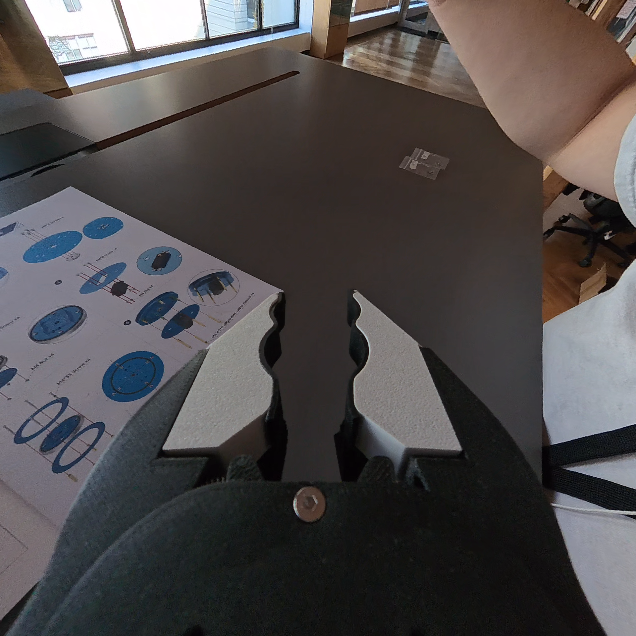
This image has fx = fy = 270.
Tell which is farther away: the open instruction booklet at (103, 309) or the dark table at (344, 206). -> The dark table lies farther out.
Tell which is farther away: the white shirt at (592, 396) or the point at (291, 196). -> The point at (291, 196) lies farther out.
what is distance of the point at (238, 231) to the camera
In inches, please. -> About 11.8 in from the camera.
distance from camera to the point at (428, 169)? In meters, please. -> 0.444 m.
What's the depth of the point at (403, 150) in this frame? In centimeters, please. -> Approximately 47.2 cm.
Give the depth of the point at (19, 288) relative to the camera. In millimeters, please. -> It's roughly 225 mm from the lens.
